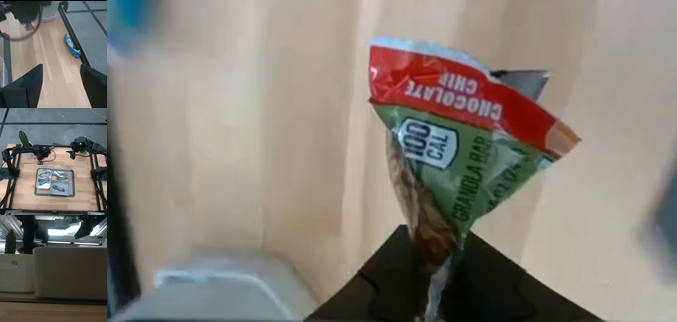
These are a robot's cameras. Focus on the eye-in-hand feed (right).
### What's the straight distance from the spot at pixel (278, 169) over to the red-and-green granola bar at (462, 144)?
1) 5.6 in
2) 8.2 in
1)

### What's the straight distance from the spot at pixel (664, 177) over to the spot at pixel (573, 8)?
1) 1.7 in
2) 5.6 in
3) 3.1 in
3)

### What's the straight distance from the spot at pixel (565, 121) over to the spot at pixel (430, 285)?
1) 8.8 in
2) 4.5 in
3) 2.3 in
2)

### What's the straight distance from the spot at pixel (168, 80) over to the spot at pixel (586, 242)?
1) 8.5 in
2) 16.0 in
1)

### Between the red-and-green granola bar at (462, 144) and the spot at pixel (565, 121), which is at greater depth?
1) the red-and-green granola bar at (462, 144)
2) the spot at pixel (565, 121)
2)

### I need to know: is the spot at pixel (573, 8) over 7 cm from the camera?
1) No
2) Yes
2)

